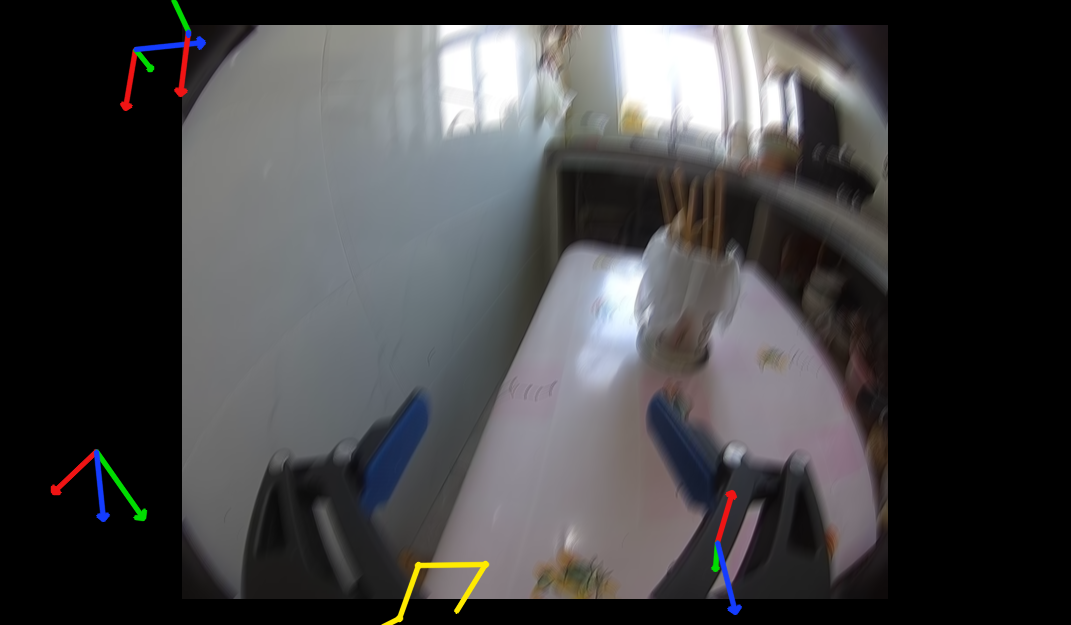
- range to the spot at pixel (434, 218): 49.1cm
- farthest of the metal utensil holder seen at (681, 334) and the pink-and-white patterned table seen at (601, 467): the metal utensil holder
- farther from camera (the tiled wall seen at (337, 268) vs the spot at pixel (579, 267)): the spot at pixel (579, 267)
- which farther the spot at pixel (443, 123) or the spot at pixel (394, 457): the spot at pixel (443, 123)
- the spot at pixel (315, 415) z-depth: 27.3cm
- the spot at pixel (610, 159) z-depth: 103.9cm
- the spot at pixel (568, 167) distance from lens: 132.1cm
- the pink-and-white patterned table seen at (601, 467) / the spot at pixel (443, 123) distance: 64.2cm
